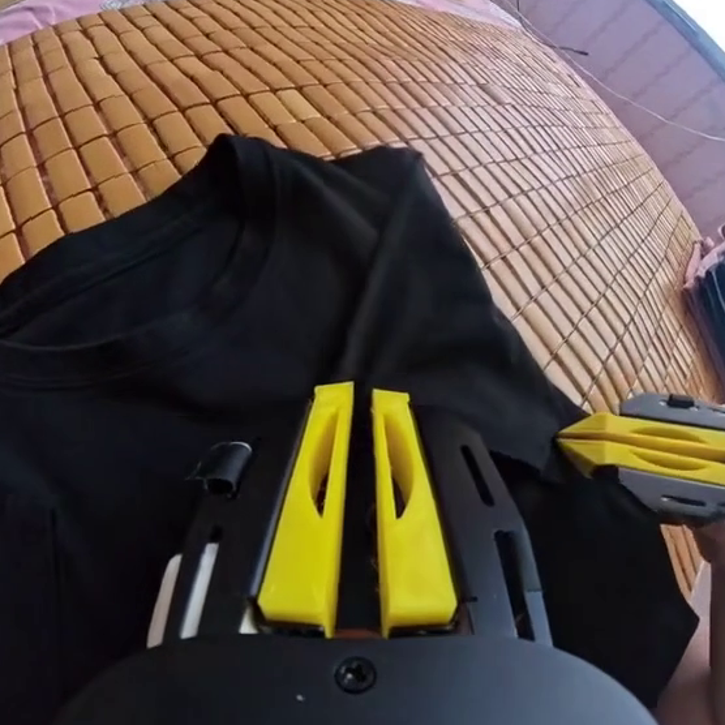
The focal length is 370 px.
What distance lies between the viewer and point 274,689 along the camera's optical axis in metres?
0.04

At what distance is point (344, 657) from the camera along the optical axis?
4.6 cm

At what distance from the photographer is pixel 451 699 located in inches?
1.53

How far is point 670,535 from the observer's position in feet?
0.90

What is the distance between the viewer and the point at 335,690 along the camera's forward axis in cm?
4.1

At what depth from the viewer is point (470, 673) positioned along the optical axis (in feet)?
0.14

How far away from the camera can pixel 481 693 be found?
0.04m

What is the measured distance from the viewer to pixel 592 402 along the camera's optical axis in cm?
27.7

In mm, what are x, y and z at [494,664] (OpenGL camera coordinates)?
(21, -46, -43)

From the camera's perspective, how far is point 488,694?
0.04 metres
